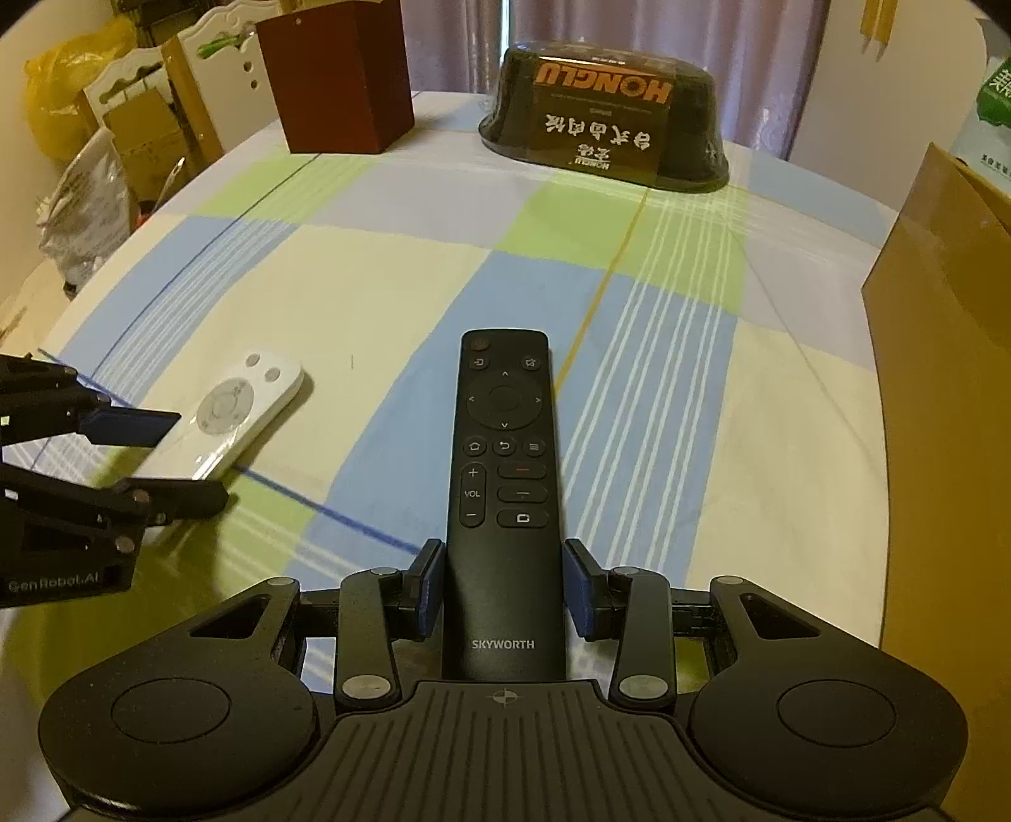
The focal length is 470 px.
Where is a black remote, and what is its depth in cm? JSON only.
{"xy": [503, 631], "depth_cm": 12.4}
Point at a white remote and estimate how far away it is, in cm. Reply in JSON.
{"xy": [201, 446], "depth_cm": 17.9}
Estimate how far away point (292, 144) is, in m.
0.346
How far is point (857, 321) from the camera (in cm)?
23.4
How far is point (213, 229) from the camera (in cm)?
29.5
